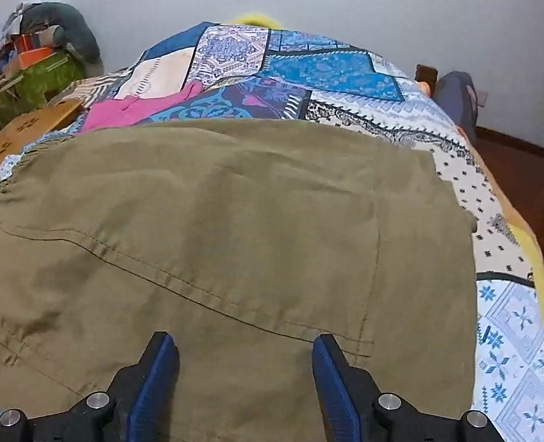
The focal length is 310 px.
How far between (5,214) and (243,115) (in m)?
0.241

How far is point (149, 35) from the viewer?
1.360 metres

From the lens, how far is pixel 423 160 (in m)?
0.274

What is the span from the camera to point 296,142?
25.6 cm

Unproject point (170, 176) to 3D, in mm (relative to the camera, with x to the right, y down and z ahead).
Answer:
(-54, -25, 161)

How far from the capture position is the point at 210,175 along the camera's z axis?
16.6 cm

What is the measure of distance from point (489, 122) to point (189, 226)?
1.999m

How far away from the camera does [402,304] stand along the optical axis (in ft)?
0.474

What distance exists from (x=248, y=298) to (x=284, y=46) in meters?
0.705

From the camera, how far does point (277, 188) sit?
184mm

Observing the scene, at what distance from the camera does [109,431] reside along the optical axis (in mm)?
54

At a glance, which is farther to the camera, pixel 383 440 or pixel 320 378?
pixel 320 378

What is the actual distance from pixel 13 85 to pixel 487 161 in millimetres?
2447

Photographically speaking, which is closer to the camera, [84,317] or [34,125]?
[84,317]

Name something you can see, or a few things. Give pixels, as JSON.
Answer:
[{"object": "bed", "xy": [518, 335]}]

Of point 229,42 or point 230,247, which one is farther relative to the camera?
point 229,42

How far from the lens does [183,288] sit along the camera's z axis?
4.93 inches

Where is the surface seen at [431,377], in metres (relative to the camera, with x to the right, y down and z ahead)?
(0.078, 0.070, 0.119)
